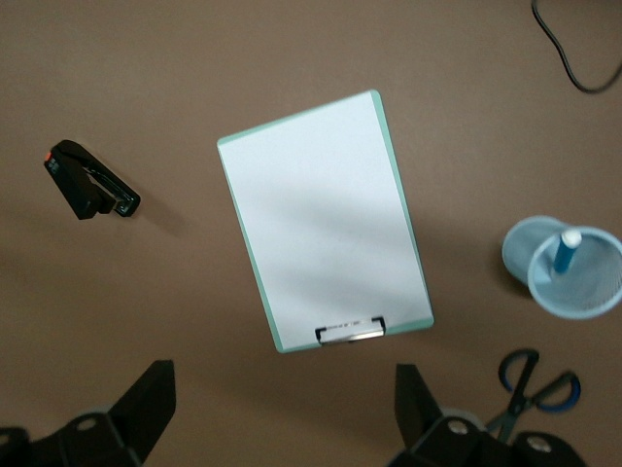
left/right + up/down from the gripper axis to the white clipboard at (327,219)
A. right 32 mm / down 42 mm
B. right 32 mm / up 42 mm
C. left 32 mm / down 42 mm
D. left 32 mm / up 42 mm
B
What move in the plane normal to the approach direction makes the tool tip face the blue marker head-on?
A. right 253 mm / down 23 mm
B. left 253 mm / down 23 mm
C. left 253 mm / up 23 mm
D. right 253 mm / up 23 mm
D
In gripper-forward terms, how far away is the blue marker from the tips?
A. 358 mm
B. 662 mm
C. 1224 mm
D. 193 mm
D
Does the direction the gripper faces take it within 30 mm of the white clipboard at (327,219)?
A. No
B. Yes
A
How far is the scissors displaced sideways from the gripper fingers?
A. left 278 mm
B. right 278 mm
B
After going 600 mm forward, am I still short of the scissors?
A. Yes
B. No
B
